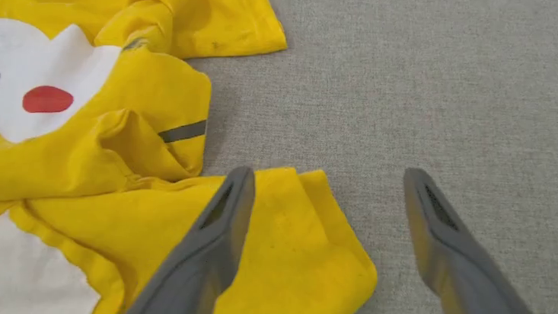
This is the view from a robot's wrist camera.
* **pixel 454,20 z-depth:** 24 cm
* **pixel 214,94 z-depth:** 22 cm
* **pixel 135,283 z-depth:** 17 cm
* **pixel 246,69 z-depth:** 23 cm
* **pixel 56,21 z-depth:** 25 cm
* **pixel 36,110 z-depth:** 20 cm
